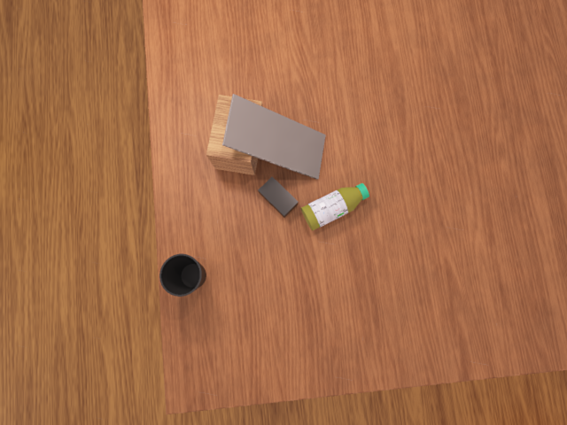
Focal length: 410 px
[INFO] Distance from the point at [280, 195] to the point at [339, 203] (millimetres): 115
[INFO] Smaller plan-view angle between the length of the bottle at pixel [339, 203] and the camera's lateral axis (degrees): 27
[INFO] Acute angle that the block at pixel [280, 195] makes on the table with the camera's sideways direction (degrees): 45
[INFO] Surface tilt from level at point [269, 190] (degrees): 0
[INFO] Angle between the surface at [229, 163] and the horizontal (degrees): 90
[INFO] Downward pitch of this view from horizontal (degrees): 80
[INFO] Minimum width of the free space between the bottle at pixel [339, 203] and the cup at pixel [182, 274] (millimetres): 210
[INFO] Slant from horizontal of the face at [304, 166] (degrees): 36
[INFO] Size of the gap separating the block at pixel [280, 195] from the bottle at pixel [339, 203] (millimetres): 12
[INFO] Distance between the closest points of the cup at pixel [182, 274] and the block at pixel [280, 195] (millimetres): 174
